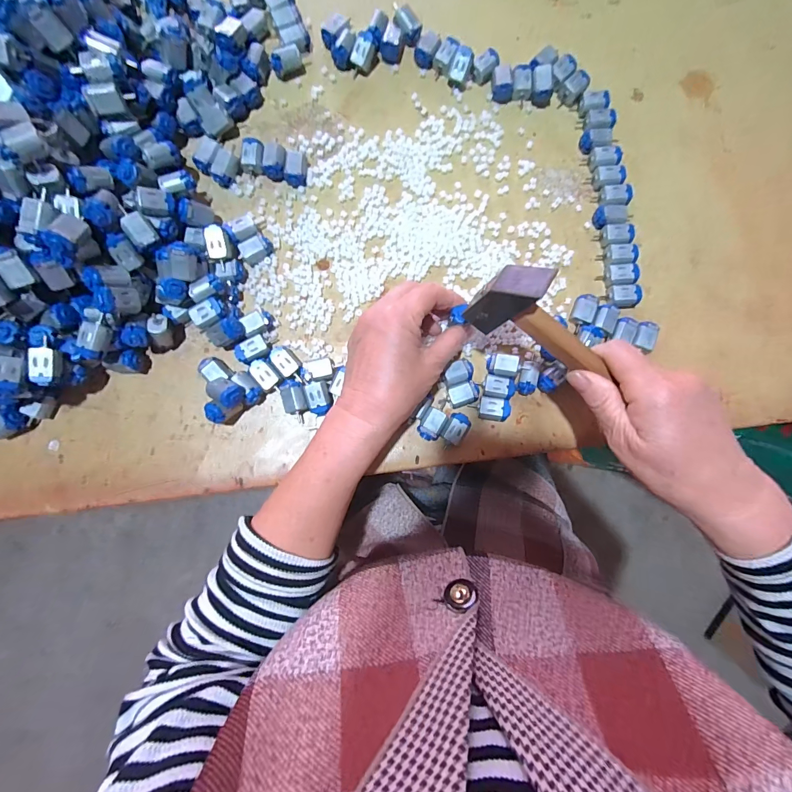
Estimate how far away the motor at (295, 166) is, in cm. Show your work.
Edges: (297, 151), (294, 187)
Real span ≈ 3.4 cm
Span in the image = √((297 - 294)² + (187 - 151)²) = 36 px
Focal length ≈ 380 px
Distance = focal length × real span / span in the image = 380 × 3.4 / 36 = 35.9 cm
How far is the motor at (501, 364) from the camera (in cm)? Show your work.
Edges: (486, 365), (519, 365)
Real span ≈ 2.9 cm
Span in the image = 519 - 486 = 33 px
Distance = focal length × real span / span in the image = 380 × 2.9 / 33 = 33.4 cm
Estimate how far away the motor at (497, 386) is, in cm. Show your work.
Edges: (483, 387), (515, 387)
Real span ≈ 2.9 cm
Span in the image = 515 - 483 = 32 px
Distance = focal length × real span / span in the image = 380 × 2.9 / 32 = 34.4 cm
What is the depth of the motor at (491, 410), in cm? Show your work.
Edges: (476, 406), (511, 412)
Real span ≈ 3.1 cm
Span in the image = √((511 - 476)² + (412 - 406)²) = 36 px
Distance = focal length × real span / span in the image = 380 × 3.1 / 36 = 32.7 cm
